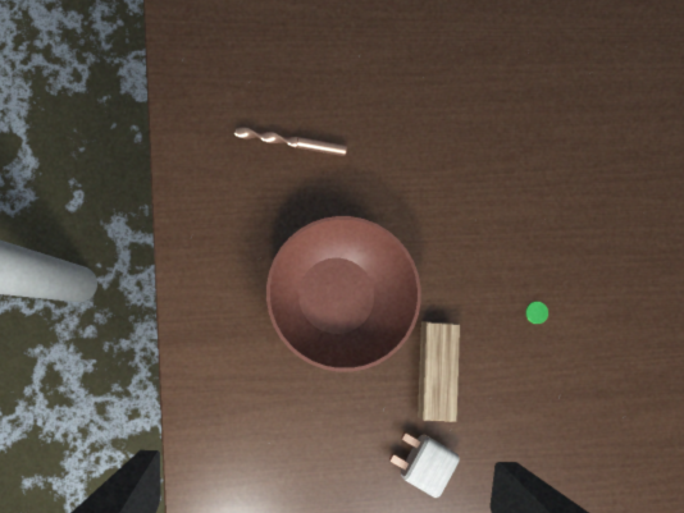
jaws-to-bowl at (343,293) translation	right by 0.043m, up by 0.004m, forward by 0.291m
wrist frame vert delta from the gripper axis to the drill bit at (293,141)	up by 0.143m
approach-axis distance from the fingertips to the plug at (427,465)	0.247m
